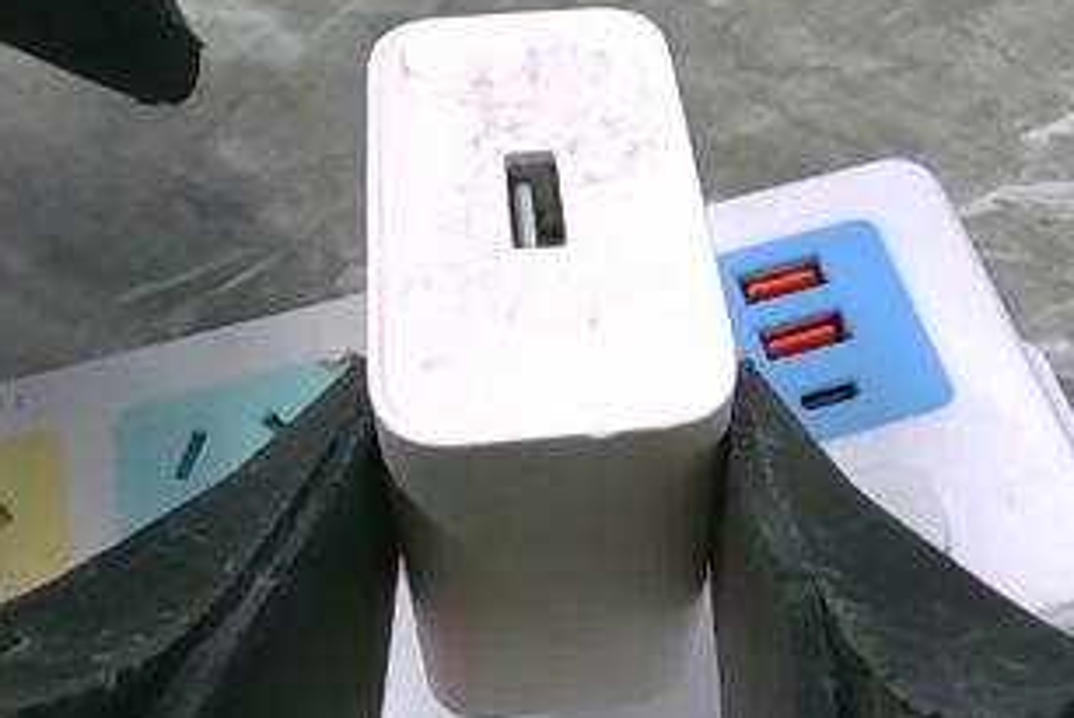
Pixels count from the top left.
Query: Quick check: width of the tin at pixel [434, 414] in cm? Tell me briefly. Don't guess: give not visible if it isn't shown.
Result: not visible
